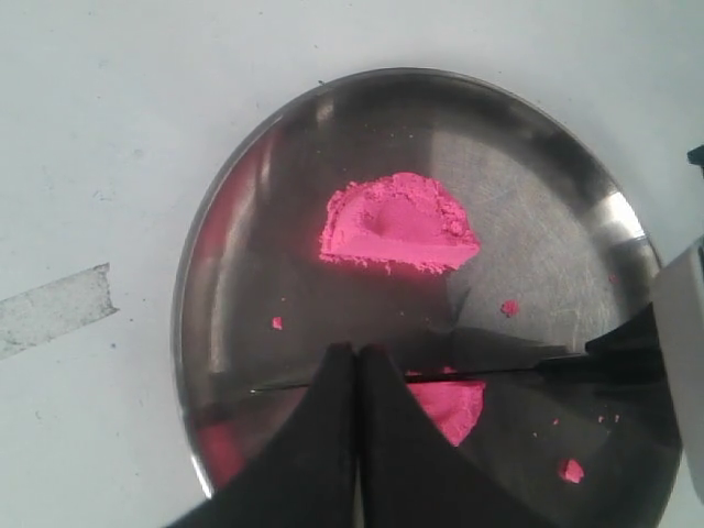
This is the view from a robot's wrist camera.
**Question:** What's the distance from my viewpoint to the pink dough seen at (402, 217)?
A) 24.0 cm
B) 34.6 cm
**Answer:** A) 24.0 cm

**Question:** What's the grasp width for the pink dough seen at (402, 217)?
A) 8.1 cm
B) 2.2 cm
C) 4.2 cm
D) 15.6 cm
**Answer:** C) 4.2 cm

